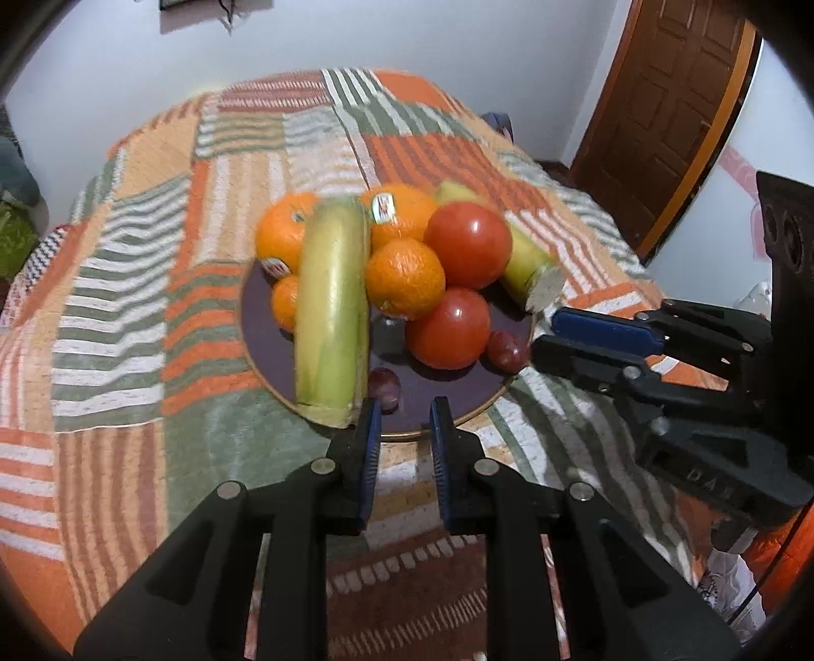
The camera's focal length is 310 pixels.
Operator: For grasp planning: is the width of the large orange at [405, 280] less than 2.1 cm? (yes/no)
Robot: no
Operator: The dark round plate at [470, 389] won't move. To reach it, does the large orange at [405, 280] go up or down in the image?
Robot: down
